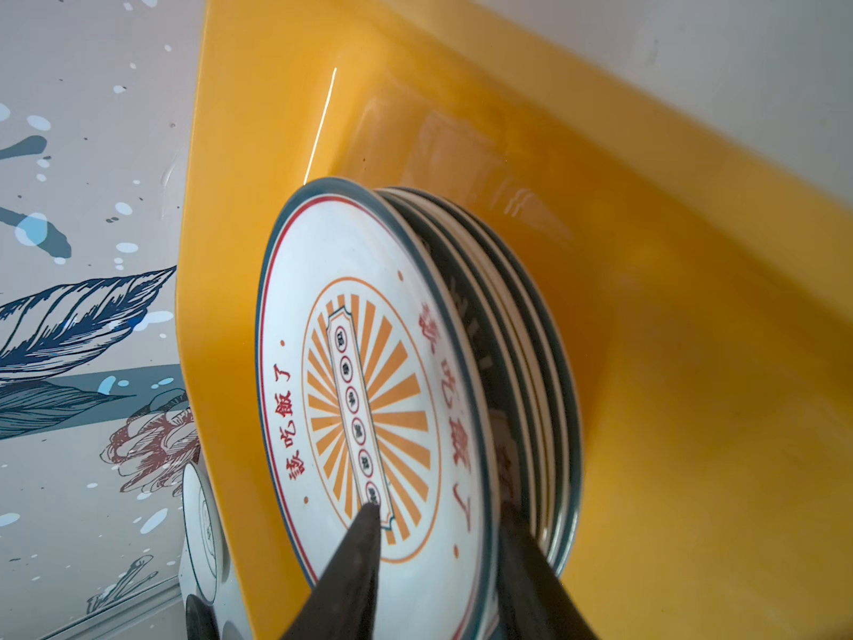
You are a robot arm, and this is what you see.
What lateral offset do the fingertips have to make up to be aligned with the plate located at (370, 388)? Reply in plain English.
Estimate: 0.9 inches to the left.
Distance from the jaw tips to the plate located at (370, 388) along the approach axis? Reply in plain English.
Approx. 1.9 inches.
wrist camera vertical offset from the tool axis to the plate located at (370, 388)
Reply in plain English.
Nudge it 0.1 inches up.
